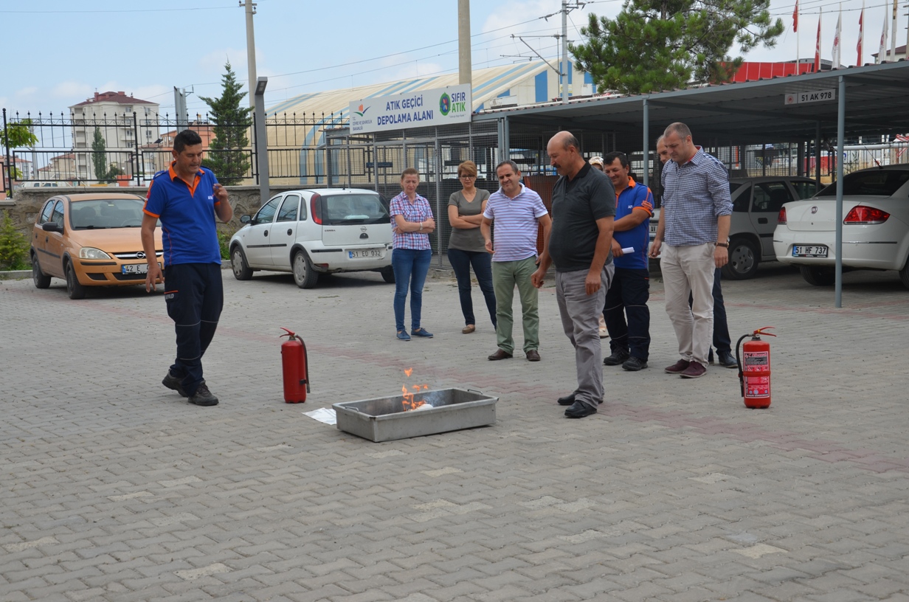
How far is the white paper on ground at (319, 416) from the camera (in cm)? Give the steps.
Opposite edges: (302, 412), (336, 415)
Real span ≈ 23.3 cm
Span in pixels = √((336 − 302)² + (415 − 412)²) = 34 px
Focal length ≈ 990 px
Distance = focal length × real span ÷ span in pixels = 990 × 23.3 ÷ 34 = 678.4 cm
